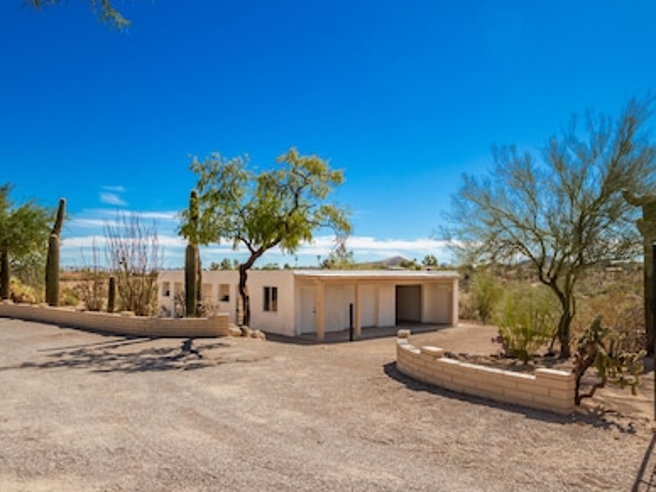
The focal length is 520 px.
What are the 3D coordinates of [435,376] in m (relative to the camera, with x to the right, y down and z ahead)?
(1.73, 2.10, 8.29)

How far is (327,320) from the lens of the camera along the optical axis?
64.0ft

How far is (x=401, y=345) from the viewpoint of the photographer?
987 centimetres

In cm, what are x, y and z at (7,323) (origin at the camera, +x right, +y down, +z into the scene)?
(-1008, 248, 1653)

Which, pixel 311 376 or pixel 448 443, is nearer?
pixel 448 443

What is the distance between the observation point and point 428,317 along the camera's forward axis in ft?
73.9

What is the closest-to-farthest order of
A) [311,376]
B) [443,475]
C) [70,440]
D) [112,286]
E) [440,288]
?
[443,475]
[70,440]
[311,376]
[112,286]
[440,288]

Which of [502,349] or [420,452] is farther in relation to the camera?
[502,349]

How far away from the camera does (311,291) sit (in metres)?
19.0

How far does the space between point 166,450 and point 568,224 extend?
9.43 meters

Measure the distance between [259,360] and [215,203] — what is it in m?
5.98

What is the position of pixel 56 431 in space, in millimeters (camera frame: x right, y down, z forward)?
(-2996, 2067, 5736)

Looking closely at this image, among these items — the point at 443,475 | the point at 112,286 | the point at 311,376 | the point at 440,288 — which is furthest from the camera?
the point at 440,288

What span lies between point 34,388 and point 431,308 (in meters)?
17.1

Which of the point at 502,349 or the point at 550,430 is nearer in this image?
the point at 550,430

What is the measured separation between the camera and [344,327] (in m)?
20.1

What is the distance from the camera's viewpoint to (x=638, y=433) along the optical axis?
5930 mm

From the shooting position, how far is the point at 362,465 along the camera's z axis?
482cm

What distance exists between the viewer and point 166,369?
962cm

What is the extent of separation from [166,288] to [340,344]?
37.7 feet

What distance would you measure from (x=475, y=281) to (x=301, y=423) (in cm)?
1671

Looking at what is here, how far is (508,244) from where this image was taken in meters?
12.0

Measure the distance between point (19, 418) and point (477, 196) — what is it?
9.89m
